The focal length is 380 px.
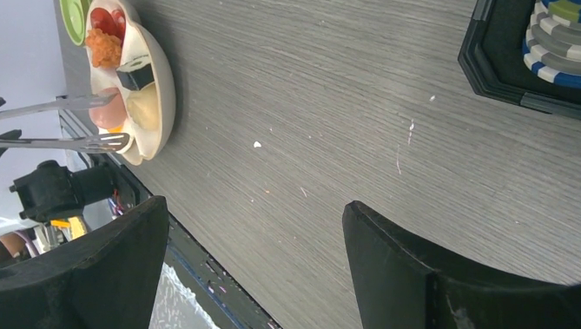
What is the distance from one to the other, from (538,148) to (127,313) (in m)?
0.199

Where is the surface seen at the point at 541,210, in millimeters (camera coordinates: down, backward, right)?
(24, -202, 128)

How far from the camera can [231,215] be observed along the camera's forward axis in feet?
1.374

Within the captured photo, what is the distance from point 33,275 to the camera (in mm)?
68

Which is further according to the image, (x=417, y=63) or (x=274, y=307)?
(x=274, y=307)

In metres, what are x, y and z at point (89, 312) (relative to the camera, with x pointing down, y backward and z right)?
(0.032, -0.078, -0.044)

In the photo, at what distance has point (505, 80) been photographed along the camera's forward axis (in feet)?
0.476

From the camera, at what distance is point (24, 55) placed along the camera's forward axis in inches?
29.01

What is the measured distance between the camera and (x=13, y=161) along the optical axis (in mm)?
811

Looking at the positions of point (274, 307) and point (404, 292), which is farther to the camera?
point (274, 307)

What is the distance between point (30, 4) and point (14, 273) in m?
0.855

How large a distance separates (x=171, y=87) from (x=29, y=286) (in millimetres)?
374

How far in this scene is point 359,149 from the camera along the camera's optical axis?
272mm

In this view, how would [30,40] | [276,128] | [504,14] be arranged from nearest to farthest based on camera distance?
[504,14], [276,128], [30,40]

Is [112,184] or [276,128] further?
[112,184]

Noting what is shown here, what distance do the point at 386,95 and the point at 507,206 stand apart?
93 millimetres

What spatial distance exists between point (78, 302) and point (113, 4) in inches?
16.99

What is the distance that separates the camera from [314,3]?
10.35 inches

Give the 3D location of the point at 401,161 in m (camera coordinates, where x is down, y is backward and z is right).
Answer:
(-0.002, -0.250, 0.072)

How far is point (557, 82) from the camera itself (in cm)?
12.7

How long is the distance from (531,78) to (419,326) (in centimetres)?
10.5

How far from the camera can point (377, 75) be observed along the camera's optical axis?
0.806 feet

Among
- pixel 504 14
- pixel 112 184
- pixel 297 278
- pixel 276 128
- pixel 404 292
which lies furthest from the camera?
pixel 112 184
